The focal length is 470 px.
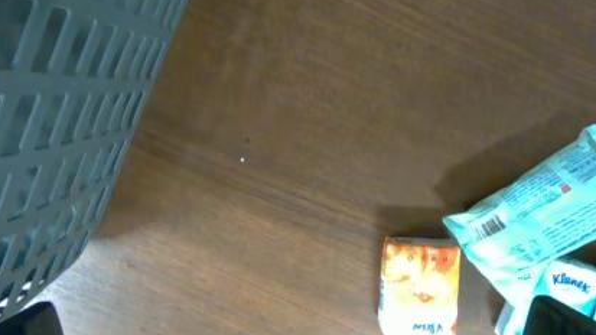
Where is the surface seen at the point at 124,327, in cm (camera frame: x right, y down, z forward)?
(-14.9, 13.7, 40.3)

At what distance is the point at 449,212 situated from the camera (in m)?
0.364

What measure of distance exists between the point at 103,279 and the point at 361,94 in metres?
0.266

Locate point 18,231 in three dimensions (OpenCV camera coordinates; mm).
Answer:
(-145, 33, 241)

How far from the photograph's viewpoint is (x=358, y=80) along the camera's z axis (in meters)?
0.360

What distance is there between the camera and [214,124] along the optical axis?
37.5 cm

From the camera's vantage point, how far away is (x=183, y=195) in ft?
1.261

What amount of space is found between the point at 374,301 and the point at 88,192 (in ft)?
0.761

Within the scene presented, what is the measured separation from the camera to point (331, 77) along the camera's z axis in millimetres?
362

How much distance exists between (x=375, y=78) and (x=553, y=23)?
0.443 feet

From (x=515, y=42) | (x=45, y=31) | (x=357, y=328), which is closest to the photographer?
(x=45, y=31)

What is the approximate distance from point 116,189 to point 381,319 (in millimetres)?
238

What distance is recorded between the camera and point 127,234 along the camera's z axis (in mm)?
393

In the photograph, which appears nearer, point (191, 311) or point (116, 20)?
point (116, 20)

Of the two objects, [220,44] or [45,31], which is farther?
[220,44]

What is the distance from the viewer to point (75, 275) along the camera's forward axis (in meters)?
0.402

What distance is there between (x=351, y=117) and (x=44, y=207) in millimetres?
219

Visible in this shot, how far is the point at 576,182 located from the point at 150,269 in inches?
13.03

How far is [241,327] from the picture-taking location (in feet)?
1.285

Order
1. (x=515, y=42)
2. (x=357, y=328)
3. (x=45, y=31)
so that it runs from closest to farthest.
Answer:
(x=45, y=31) → (x=515, y=42) → (x=357, y=328)

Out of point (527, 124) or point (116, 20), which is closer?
point (116, 20)

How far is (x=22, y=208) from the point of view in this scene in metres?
0.236

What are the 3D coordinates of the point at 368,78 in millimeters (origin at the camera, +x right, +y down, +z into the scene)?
(54, -68, 359)
